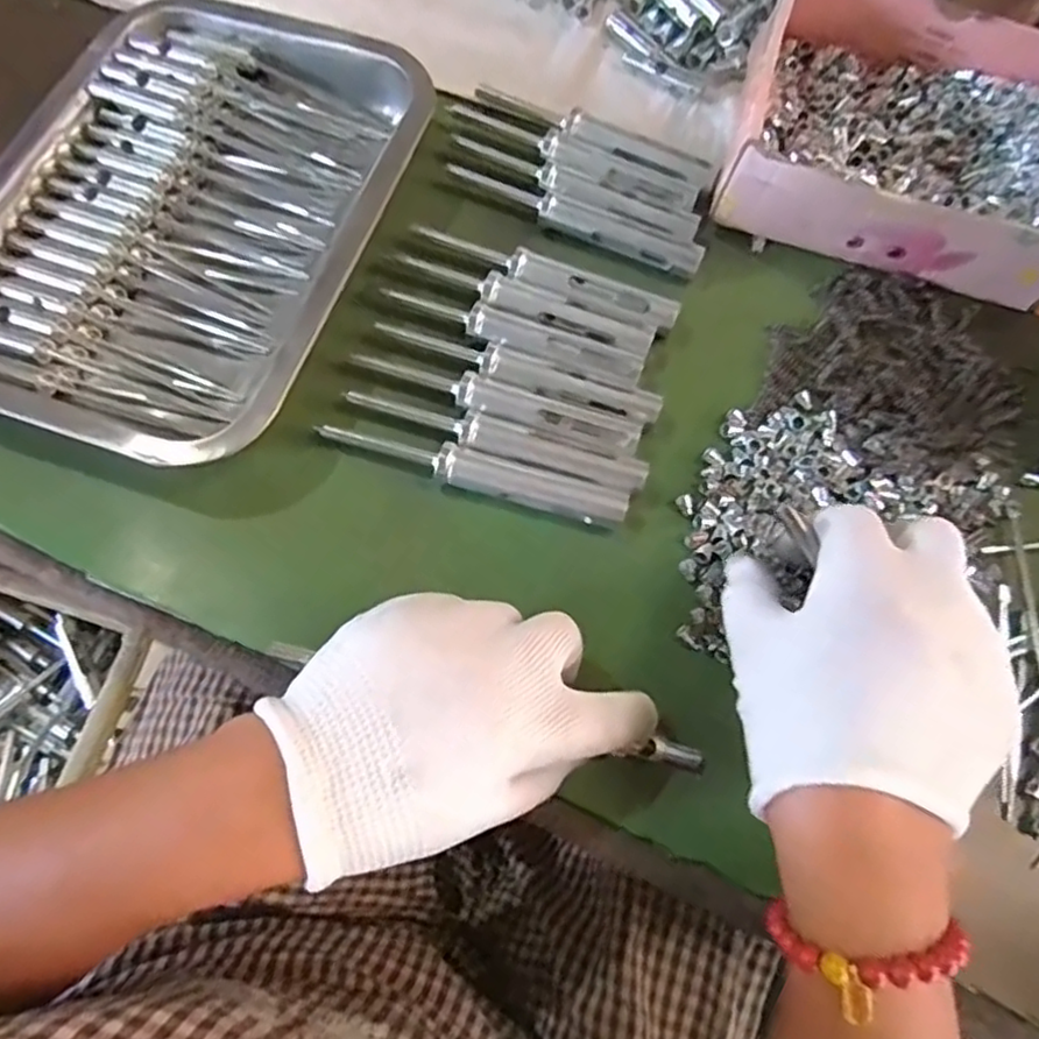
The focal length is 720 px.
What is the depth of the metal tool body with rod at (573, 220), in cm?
38.1
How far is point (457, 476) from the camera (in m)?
0.322
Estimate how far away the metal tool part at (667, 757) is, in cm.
29.4
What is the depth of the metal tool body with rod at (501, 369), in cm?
35.1
